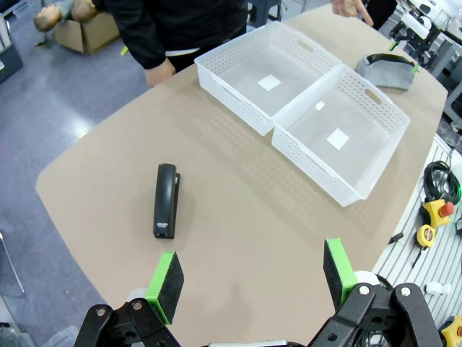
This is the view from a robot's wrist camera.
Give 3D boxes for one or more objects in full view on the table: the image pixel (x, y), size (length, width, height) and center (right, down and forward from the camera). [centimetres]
- black stapler: [168, 180], [11.3, 3.4, 5.9], [-10.3, 4.9, 41.5] cm
- white plastic basket: [342, 131], [33.5, 22.3, 7.3], [26.0, -10.8, 52.5] cm

